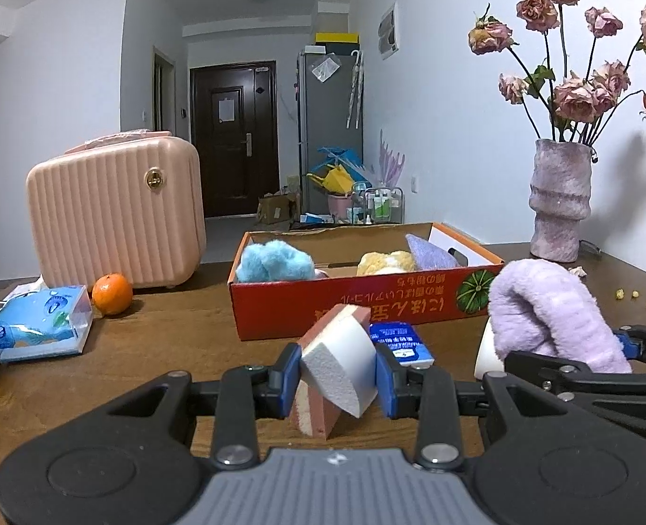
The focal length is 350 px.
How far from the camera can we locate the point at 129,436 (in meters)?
0.06

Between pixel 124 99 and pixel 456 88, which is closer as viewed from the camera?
pixel 456 88

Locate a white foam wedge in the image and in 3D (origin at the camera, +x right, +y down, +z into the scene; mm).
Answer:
[336, 357], at (5, 35, 128)

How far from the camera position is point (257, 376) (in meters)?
0.10

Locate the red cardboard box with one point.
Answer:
(340, 304)

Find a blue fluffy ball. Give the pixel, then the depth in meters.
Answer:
[275, 262], 0.354 meters

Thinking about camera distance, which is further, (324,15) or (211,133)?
(211,133)

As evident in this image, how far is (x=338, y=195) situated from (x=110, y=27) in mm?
2378

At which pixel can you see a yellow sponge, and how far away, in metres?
(384, 262), 0.452 metres

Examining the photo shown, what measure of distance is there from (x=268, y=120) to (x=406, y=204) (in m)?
3.11

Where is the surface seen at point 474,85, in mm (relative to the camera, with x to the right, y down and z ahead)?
(590, -702, 1175)

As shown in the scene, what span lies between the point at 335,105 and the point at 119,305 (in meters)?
2.84

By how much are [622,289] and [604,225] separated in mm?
288

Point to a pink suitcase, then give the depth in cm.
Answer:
(114, 209), 46.0 cm

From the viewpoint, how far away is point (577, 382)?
0.360 ft

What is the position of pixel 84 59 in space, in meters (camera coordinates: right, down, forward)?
(-1.911, -1.603, 1.966)

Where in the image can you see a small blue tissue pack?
[399,344]

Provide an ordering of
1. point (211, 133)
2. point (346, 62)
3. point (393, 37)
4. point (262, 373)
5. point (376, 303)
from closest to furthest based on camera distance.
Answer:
point (262, 373) → point (376, 303) → point (393, 37) → point (346, 62) → point (211, 133)

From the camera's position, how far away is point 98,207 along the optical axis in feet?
1.49

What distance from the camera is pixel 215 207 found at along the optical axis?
4.72 metres

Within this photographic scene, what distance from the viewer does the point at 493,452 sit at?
55 mm

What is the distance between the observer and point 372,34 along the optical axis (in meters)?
2.35

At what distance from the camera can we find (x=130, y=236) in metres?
0.48
